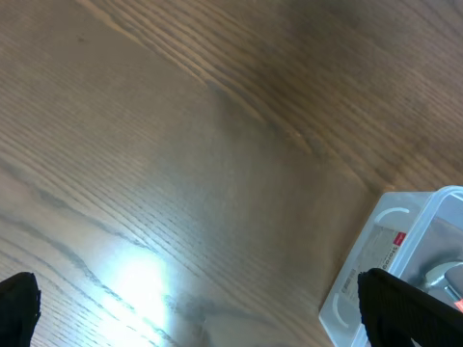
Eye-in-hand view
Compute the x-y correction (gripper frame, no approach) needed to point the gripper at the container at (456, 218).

right 266 mm and down 117 mm

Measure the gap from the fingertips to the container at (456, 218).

358 mm

